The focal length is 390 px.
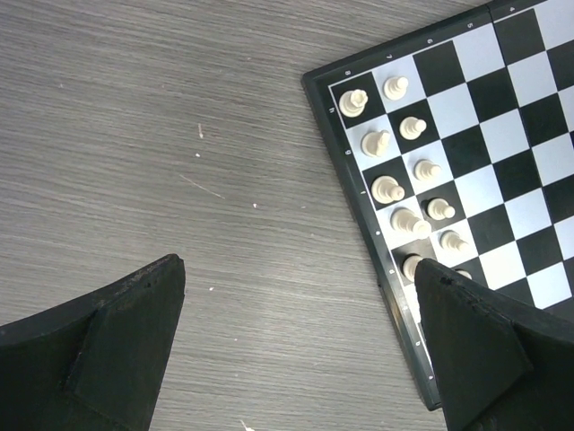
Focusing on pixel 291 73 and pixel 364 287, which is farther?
pixel 364 287

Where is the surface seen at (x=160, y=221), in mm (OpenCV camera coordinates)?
(-94, 4, 294)

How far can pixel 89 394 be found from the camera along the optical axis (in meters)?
0.085

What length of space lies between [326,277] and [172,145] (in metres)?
0.153

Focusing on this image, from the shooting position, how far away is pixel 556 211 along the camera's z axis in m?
0.288

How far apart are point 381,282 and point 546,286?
0.440 ft

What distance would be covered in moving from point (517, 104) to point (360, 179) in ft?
0.424

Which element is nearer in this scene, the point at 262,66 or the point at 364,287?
the point at 262,66

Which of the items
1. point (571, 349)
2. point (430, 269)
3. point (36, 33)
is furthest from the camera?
point (36, 33)

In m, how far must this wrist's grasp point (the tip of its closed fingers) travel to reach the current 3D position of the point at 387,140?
0.132

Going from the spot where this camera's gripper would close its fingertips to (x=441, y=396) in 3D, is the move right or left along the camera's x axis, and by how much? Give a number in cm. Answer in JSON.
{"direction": "right", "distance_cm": 4.4}

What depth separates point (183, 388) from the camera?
312 mm

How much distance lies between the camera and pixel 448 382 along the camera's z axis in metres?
0.111

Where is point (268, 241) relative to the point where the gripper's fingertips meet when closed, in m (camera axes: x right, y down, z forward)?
(-0.018, 0.002, 0.150)

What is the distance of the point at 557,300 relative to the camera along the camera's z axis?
0.298m

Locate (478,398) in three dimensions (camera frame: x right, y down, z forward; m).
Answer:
(0.047, 0.045, 0.092)

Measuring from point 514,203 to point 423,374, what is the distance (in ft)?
0.496

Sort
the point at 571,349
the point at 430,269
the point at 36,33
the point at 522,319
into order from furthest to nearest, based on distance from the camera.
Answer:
the point at 36,33 → the point at 430,269 → the point at 522,319 → the point at 571,349

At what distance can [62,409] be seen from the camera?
0.250 feet

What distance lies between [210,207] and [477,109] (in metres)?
0.210

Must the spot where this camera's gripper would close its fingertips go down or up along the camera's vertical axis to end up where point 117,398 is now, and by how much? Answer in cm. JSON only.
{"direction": "down", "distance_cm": 2.7}

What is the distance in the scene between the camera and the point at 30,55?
27.6 cm

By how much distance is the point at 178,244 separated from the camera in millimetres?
297

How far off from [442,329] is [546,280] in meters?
0.241

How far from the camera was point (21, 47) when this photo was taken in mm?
275

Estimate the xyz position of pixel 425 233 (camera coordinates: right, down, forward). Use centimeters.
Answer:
(10.2, 1.3, 27.9)
